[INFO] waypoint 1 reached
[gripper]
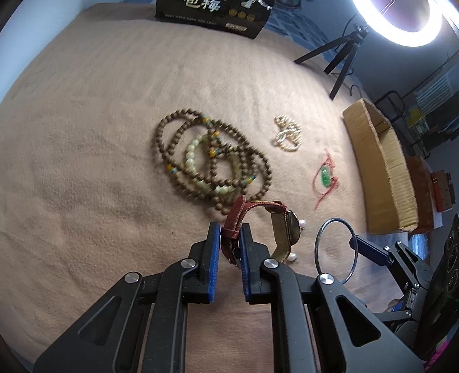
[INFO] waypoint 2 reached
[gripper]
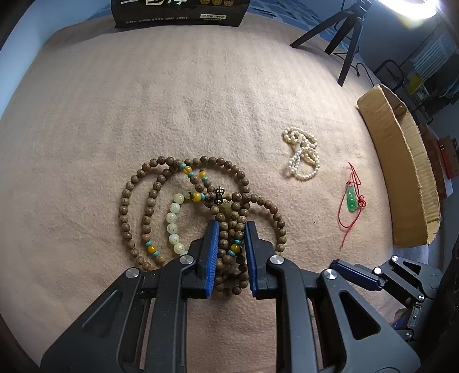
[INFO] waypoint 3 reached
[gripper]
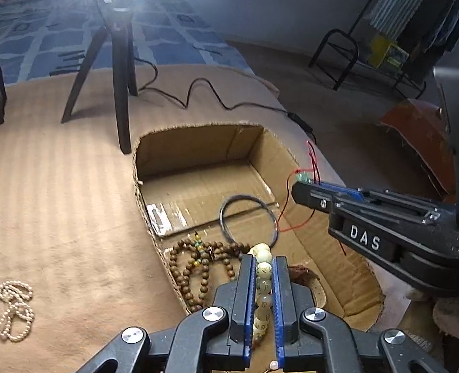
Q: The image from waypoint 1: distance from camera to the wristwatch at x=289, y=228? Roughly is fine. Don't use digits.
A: thirteen centimetres
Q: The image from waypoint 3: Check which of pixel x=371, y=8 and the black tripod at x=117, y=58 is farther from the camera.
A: pixel x=371, y=8
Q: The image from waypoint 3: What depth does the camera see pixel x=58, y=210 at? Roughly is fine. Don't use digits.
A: twenty-three centimetres
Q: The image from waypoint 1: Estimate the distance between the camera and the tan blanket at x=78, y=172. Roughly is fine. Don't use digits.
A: thirteen centimetres
